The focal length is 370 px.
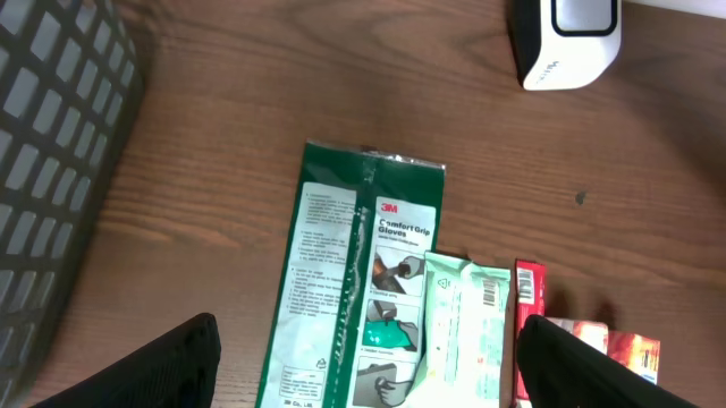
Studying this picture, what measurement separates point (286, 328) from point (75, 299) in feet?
0.584

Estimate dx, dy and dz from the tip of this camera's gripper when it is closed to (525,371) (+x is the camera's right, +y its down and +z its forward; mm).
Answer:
(40, 7, -5)

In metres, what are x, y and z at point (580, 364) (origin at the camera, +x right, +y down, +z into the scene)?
(0.040, 0.030, 0.067)

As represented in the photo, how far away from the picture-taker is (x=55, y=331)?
297 mm

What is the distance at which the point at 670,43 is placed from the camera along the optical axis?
45.3 centimetres

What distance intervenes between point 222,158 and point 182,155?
37 mm

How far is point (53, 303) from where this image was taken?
0.278 meters

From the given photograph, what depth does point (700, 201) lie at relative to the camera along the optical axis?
1.327ft

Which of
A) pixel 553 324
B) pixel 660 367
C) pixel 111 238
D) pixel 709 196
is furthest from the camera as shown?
pixel 709 196

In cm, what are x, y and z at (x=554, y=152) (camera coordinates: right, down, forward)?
(20.3, -5.6, 39.6)

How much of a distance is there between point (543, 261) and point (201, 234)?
0.328 m

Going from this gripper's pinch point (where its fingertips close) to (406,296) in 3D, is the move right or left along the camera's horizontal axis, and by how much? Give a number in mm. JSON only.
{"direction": "right", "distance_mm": 37}

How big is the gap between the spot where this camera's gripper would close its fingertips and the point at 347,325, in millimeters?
227

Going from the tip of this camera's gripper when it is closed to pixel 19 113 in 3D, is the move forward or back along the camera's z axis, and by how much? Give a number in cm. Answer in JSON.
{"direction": "forward", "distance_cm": 10.4}

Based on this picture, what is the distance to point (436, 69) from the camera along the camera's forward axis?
15.81 inches

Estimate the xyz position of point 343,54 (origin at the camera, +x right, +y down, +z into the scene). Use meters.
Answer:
(-0.024, -0.160, 0.391)

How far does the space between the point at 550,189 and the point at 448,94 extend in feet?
0.483

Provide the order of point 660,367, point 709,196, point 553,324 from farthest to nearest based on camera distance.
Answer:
1. point 709,196
2. point 660,367
3. point 553,324

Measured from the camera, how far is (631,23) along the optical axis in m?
0.453

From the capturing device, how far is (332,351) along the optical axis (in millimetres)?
305

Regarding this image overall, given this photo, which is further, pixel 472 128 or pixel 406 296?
pixel 472 128

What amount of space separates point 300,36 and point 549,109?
0.934ft

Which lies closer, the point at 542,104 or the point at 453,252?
the point at 453,252

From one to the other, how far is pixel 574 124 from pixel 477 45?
0.140m

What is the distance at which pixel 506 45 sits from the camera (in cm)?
42.1

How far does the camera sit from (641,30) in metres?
0.452
